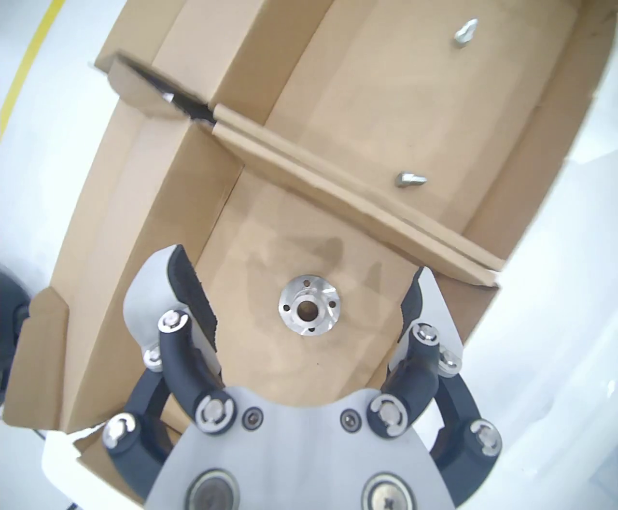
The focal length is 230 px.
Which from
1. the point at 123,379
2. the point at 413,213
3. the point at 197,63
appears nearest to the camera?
the point at 413,213

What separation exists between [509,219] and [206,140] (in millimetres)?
221

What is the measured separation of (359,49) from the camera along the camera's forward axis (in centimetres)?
19.3

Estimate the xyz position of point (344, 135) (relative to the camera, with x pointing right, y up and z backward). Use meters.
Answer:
(0.038, 0.108, -0.201)

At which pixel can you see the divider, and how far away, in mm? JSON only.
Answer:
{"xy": [338, 178], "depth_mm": 144}

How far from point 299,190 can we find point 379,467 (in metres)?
0.18

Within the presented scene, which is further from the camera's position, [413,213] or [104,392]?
[104,392]

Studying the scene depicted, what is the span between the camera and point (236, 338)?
0.23 m

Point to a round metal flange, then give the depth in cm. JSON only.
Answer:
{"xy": [309, 309], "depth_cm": 21.5}

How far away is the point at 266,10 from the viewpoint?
142mm

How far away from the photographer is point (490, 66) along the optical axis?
0.18 metres

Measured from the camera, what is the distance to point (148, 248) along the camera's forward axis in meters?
0.17

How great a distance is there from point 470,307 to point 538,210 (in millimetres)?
72

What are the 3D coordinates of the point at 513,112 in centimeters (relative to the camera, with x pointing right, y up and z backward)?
(18.1, 12.4, -18.1)

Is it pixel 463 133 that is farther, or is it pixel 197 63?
pixel 463 133

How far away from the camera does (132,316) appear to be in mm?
80

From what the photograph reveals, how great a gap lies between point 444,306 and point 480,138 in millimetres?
180

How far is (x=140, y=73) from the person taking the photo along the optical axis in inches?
5.41

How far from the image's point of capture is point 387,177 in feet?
0.66
